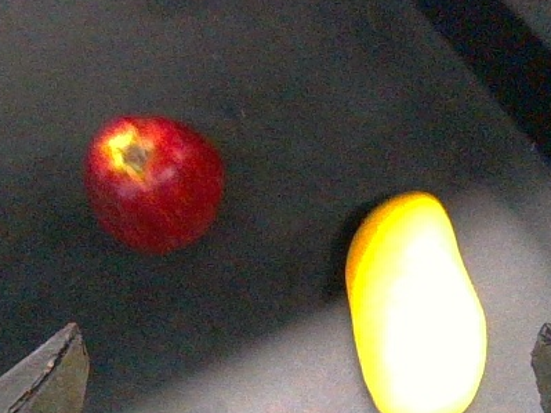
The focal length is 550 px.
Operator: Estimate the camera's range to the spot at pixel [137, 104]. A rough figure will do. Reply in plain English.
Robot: Looking through the camera, the spot at pixel [137, 104] is about 38 cm away.
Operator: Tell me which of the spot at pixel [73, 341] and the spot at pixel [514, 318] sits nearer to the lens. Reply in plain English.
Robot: The nearer to the camera, of the spot at pixel [73, 341] and the spot at pixel [514, 318], is the spot at pixel [73, 341].
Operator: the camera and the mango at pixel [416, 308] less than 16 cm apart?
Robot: no
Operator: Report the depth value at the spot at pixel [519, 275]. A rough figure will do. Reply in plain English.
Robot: The depth of the spot at pixel [519, 275] is 31 cm.
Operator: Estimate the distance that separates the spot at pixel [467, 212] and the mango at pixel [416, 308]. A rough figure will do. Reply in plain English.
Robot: From the spot at pixel [467, 212] to the mango at pixel [416, 308] it is 9 cm.
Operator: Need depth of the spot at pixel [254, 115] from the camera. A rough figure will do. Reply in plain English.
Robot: The spot at pixel [254, 115] sits 36 cm from the camera.
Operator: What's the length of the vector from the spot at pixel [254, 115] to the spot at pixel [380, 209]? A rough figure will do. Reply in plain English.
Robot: The distance from the spot at pixel [254, 115] to the spot at pixel [380, 209] is 11 cm.
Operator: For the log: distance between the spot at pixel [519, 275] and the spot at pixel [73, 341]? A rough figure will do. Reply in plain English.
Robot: The actual distance between the spot at pixel [519, 275] and the spot at pixel [73, 341] is close to 28 cm.
